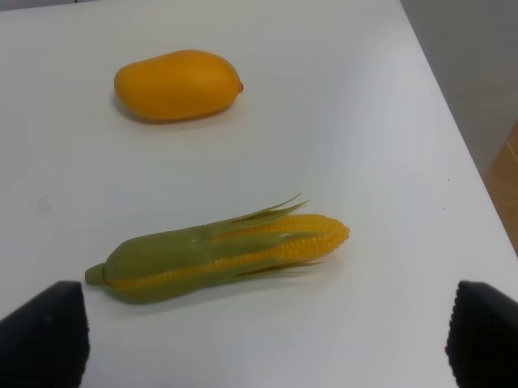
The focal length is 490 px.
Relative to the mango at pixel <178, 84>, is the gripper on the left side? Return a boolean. False
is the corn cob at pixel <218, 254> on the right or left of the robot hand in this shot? left
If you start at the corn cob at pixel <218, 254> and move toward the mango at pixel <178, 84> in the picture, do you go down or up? up
